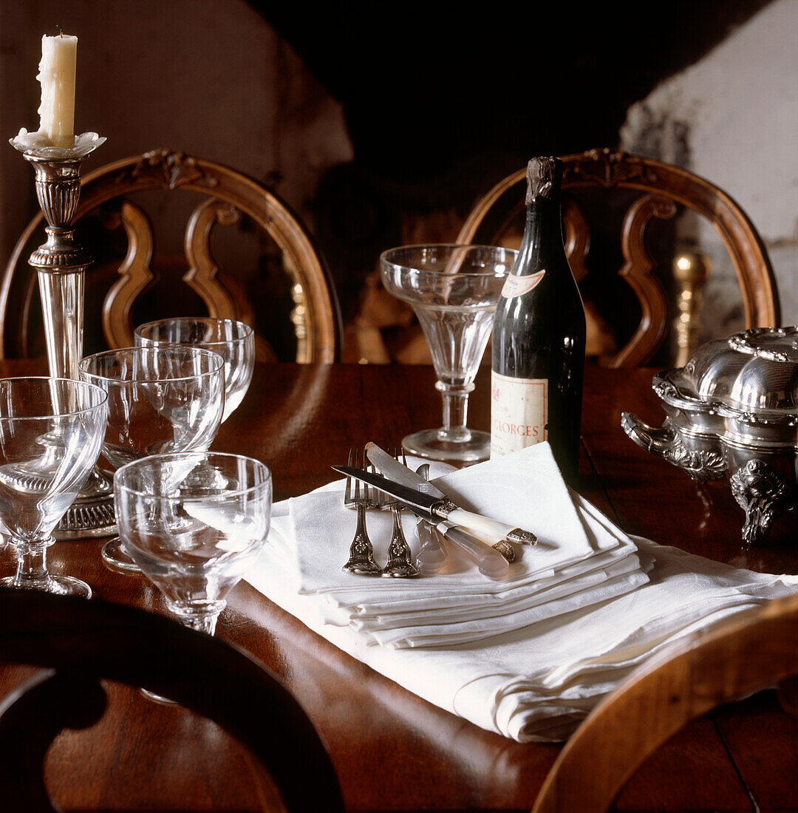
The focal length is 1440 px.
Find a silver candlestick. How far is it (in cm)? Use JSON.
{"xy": [66, 303], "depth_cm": 113.1}
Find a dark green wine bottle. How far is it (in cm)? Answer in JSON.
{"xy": [539, 335], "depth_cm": 119.6}
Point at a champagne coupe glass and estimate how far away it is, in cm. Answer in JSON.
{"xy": [156, 408], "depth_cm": 103.6}
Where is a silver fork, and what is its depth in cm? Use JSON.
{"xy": [399, 544], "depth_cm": 98.3}
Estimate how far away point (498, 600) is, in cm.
92.7
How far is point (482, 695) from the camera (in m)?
0.84
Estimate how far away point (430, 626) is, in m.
0.91
